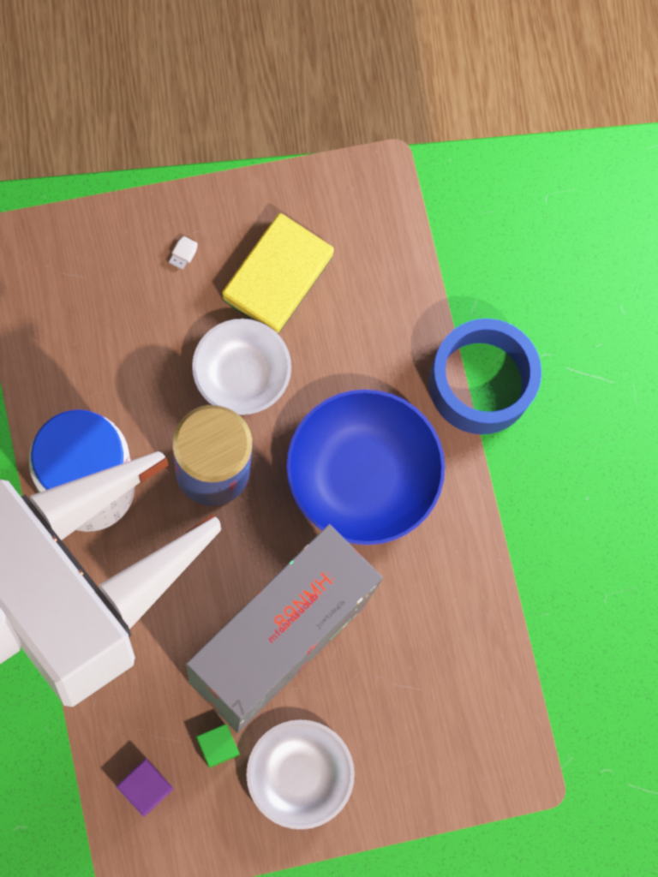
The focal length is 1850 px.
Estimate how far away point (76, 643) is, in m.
1.25
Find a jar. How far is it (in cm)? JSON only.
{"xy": [79, 456], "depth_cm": 151.1}
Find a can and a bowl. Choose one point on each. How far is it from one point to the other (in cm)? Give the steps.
Can: pixel (212, 455), depth ≈ 154.0 cm
Bowl: pixel (366, 466), depth ≈ 166.7 cm
Difference in the image plane ≈ 13.0 cm
Depth difference = 166.7 - 154.0 = 12.7 cm
Distance = √(difference in the image plane² + depth difference²) = √(13.0² + 12.7²) = 18.2 cm
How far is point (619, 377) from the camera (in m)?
1.70
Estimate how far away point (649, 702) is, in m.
1.64
